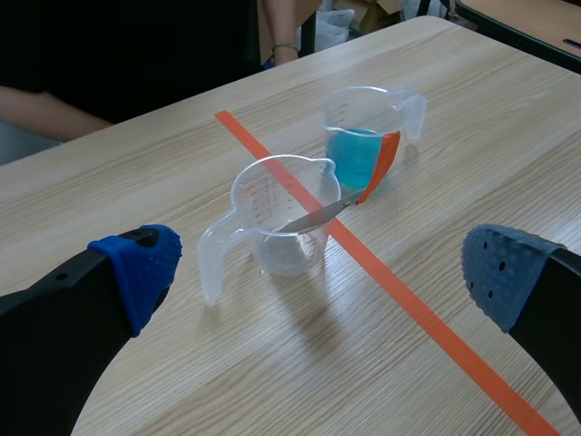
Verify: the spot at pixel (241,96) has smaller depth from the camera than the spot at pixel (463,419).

No.

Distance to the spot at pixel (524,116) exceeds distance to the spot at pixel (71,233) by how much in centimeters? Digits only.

13.2

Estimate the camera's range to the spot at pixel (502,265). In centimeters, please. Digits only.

9.0

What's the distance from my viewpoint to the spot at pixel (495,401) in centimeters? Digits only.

28.0

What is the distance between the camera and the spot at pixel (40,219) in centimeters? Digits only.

39.9

